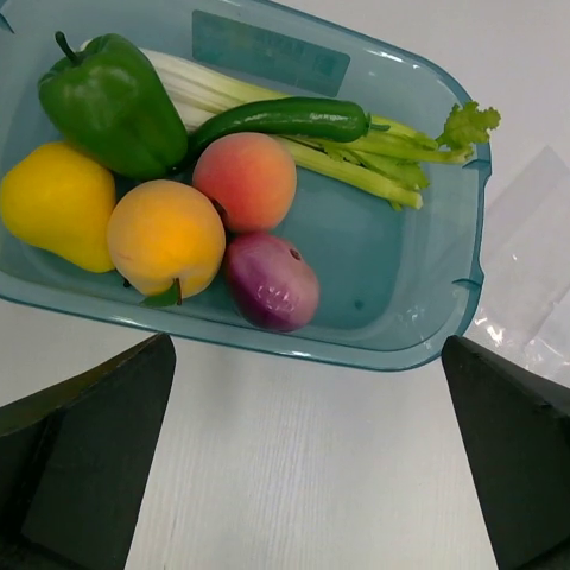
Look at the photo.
Input: Which direction, right or left as seen in the image, should the purple onion at 274,282 be nudged to get it closer to the green pepper at 114,107?
Output: Left
Input: Claim one: the yellow pear at 58,202 sits left of the dark green chilli at 280,119. Claim two: the yellow pear at 58,202 sits right of the dark green chilli at 280,119. Which claim is true, the second claim or the first claim?
Output: The first claim
Input: Suppose the green pepper at 114,107 is centered in the frame; which way should the camera turn to center the purple onion at 274,282 instead, right or left?
Output: Right
Input: With y growing downward, would a filter keeping objects whose y is greater than the y of the green pepper at 114,107 keep the yellow pear at 58,202?
Output: Yes
